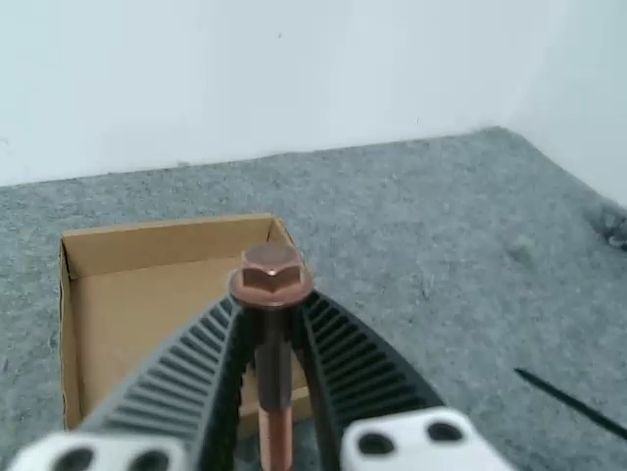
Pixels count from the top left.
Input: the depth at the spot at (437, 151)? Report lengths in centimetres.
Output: 58 cm
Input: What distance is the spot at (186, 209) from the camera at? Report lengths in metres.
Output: 0.39 m
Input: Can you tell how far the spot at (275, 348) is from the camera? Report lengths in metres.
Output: 0.12 m
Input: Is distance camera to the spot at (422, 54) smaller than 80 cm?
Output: Yes
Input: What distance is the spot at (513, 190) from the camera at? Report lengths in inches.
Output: 21 in
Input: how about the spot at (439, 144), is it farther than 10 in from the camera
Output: Yes
